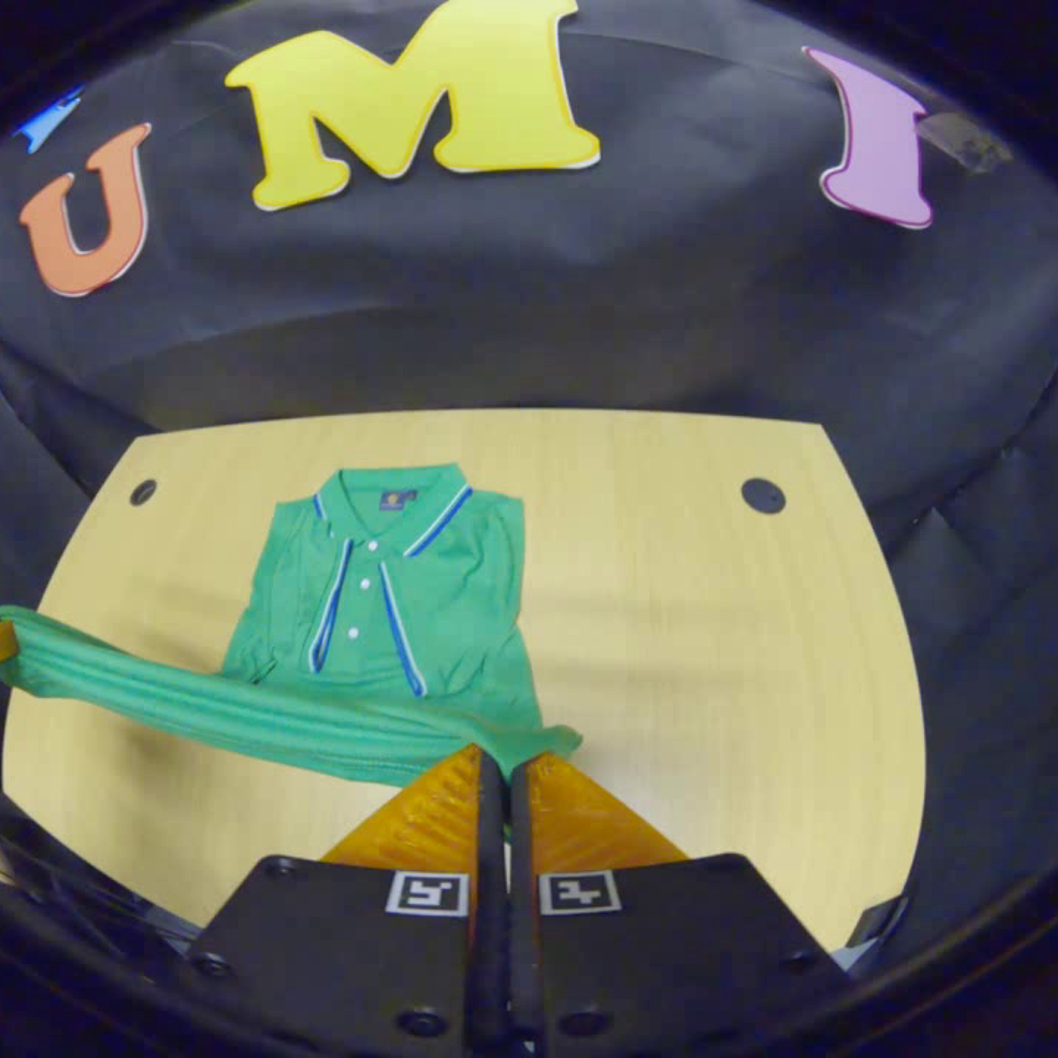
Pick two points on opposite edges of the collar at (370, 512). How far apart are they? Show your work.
Real size ≈ 15.0 cm
Edges: (323, 515), (457, 508)
Apparent size = √((457 - 323)² + (515 - 508)²) = 134 px
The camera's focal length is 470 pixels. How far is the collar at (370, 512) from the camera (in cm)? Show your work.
Depth = focal length · real size / apparent size = 470 · 15.0 / 134 = 52.6 cm
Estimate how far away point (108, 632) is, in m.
0.42
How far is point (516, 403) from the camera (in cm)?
58.2
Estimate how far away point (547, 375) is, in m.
0.53
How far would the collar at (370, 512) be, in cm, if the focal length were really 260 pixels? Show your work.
Depth = focal length · real size / apparent size = 260 · 15.0 / 134 = 29.1 cm
